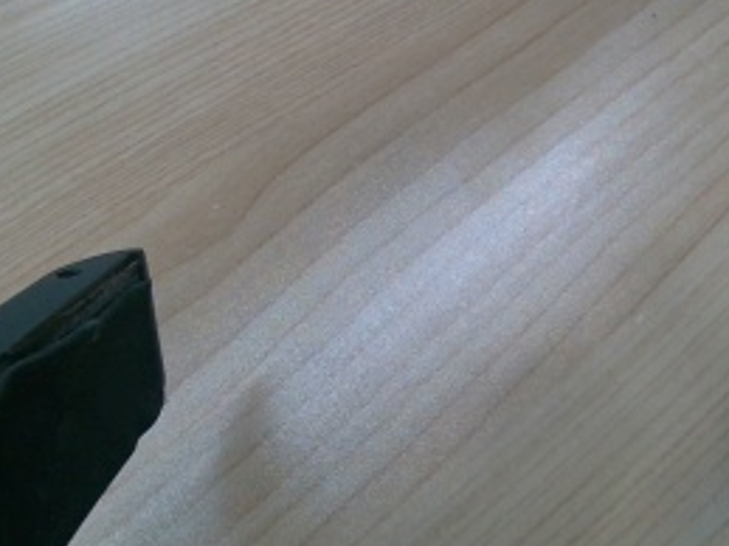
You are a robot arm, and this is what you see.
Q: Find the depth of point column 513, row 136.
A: 5.6 in
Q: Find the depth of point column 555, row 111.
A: 5.7 in
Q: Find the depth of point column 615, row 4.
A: 6.2 in
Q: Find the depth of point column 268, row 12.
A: 6.5 in
